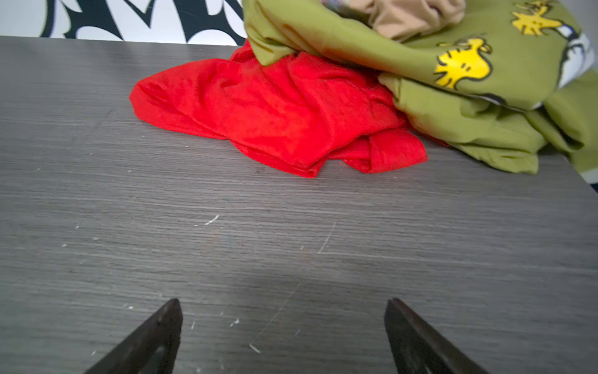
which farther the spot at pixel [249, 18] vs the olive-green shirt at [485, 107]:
The spot at pixel [249, 18].
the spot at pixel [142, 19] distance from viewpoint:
37.8 cm.
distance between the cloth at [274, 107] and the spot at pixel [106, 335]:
20.2 cm.
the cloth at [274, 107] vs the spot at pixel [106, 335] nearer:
The spot at pixel [106, 335].
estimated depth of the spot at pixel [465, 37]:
15.2 cm.
